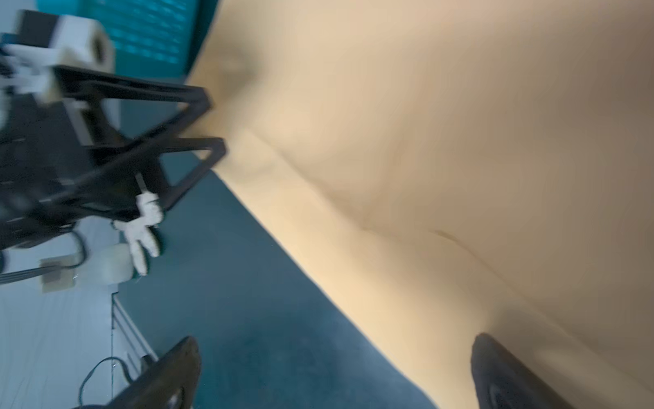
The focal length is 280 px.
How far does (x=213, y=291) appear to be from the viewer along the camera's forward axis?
1.017ft

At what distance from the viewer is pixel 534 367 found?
117 millimetres

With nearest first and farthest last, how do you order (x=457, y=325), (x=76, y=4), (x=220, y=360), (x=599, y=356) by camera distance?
(x=599, y=356), (x=457, y=325), (x=76, y=4), (x=220, y=360)

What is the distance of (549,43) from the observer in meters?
0.103

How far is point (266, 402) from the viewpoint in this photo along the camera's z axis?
0.254 metres

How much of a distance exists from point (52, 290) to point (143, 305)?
11.8cm

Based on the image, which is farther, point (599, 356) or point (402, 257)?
point (402, 257)

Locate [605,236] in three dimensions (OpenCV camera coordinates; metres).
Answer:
(0.103, 0.011, 0.100)

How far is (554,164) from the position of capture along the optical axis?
107 millimetres

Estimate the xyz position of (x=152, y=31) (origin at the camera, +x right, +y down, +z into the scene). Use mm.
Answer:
(-171, -159, 269)

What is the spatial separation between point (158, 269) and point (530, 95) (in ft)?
1.588

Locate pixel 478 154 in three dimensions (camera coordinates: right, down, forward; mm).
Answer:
(68, -21, 122)

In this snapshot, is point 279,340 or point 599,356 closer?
point 599,356

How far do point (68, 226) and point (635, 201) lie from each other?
317 mm

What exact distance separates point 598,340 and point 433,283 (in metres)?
0.063

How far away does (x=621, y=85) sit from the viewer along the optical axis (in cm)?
9.2

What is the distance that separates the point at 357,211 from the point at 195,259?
0.253m

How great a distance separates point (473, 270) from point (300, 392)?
0.553 feet

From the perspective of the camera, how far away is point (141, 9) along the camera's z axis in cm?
25.3

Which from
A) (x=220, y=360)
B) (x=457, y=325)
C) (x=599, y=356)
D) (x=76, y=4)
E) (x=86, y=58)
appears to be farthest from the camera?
(x=220, y=360)

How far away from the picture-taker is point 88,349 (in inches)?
24.26

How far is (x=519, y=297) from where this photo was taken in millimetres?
119

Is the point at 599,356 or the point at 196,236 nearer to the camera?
the point at 599,356
